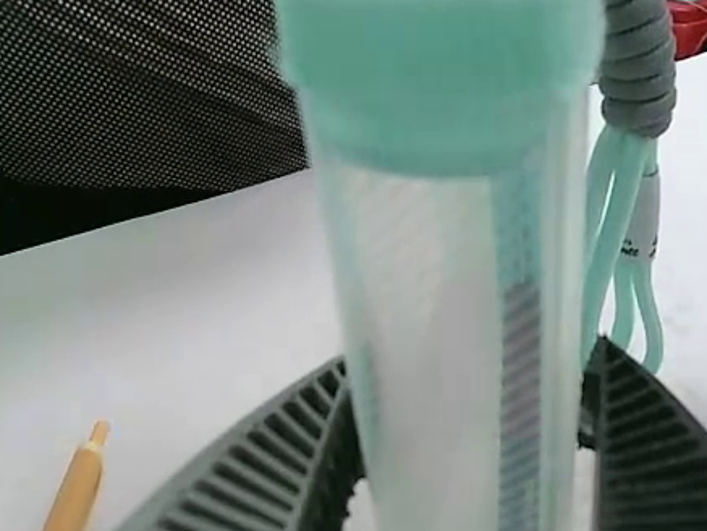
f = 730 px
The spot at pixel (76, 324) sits 361 mm from the camera.
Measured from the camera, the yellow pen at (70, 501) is 266 mm away.
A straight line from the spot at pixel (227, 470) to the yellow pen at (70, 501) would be 192 mm long.
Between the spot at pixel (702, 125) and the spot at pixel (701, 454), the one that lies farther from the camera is the spot at pixel (702, 125).
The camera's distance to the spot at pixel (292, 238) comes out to 394 mm.
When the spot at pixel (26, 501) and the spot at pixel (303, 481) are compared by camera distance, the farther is the spot at pixel (26, 501).
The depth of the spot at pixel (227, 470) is 99 mm.
